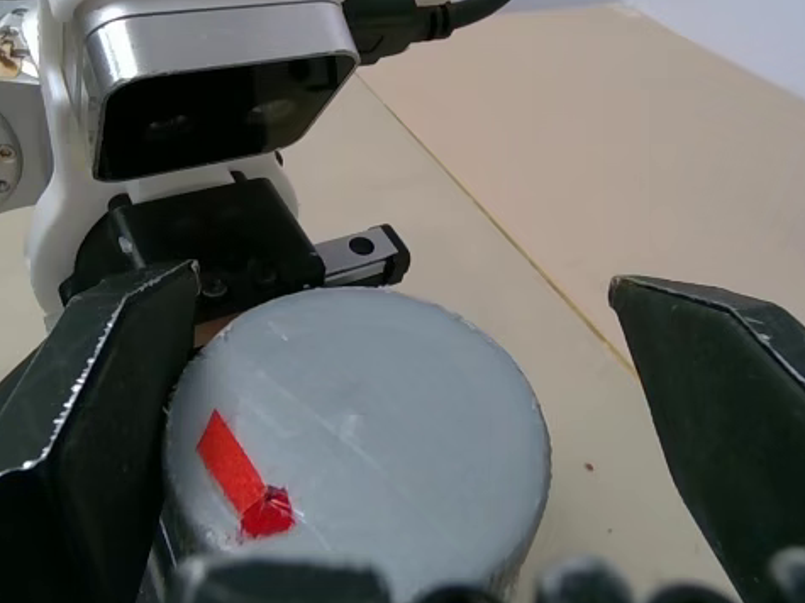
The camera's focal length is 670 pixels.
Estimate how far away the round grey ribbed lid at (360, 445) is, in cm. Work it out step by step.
Actual size ≈ 4.5 cm
Endpoints: (164, 465), (546, 428)
Size in the image = sqrt((546 - 164)^2 + (465 - 428)^2) = 384 px
Distance = focal length * actual size / size in the image = 670 * 4.5 / 384 = 7.9 cm
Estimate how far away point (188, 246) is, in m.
0.136
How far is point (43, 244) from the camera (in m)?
0.141
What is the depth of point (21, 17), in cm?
17.7
